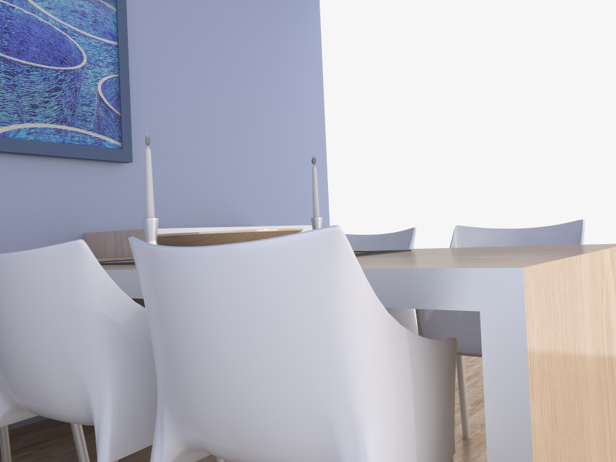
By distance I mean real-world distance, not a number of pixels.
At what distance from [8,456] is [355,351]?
169 cm

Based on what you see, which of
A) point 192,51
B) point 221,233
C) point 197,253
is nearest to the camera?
point 197,253

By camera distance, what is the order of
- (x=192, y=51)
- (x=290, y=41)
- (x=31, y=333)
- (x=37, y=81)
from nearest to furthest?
(x=31, y=333) < (x=37, y=81) < (x=192, y=51) < (x=290, y=41)

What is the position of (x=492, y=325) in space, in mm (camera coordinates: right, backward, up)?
(281, -961, -144)

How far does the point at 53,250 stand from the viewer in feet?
3.85

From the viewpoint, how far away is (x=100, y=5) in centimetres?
304

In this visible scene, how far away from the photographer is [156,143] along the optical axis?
3.40 metres

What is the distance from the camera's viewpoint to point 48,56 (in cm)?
280

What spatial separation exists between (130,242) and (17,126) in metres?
1.92

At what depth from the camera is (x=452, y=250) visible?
1788 millimetres

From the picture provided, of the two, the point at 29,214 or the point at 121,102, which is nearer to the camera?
the point at 29,214

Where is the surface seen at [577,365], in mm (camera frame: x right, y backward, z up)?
(501, -1177, -250)

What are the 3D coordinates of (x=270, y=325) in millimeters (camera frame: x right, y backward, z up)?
(-52, -872, -132)

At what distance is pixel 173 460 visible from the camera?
3.61ft

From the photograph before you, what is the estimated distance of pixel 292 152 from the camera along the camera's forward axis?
4.43 meters

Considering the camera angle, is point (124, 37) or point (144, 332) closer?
point (144, 332)

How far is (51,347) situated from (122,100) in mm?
2162

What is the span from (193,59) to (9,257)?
2673 millimetres

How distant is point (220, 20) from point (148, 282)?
318 cm

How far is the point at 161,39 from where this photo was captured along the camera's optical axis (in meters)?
3.46

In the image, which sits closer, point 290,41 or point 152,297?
point 152,297

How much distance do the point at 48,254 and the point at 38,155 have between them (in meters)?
1.79

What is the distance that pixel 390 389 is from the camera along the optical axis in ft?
2.99
